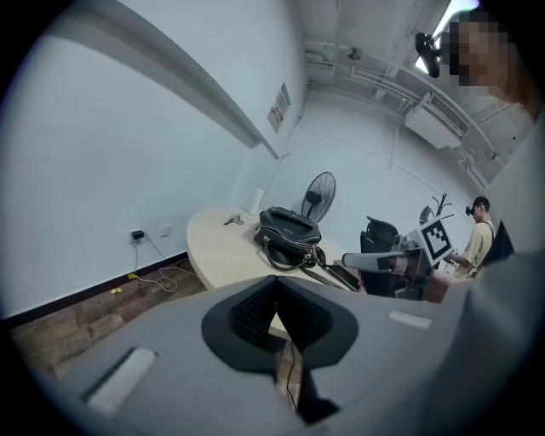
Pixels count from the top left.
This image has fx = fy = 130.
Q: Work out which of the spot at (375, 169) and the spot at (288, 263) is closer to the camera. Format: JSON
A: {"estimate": "spot at (288, 263)"}
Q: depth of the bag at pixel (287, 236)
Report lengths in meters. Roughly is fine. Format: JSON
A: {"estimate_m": 0.4}
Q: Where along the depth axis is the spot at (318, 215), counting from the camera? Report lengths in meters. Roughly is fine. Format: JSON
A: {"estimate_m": 1.8}
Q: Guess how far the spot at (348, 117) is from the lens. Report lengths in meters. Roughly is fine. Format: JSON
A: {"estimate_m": 1.7}
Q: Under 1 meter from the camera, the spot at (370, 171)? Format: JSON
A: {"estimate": false}
